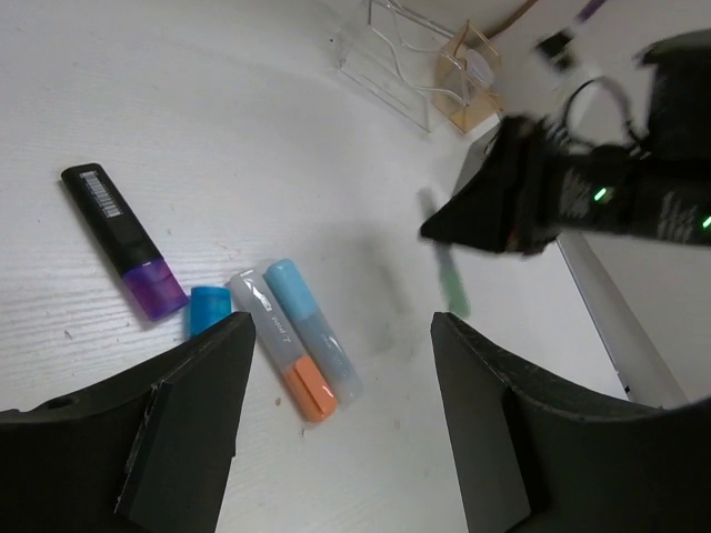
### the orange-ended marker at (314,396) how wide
0.022 m

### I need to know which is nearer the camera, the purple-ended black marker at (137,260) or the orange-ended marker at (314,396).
the purple-ended black marker

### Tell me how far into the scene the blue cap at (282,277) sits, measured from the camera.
0.316 m

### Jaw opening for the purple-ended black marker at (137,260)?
0.024 m

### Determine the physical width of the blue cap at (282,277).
0.024 m

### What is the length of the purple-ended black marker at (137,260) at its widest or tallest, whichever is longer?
0.105 m

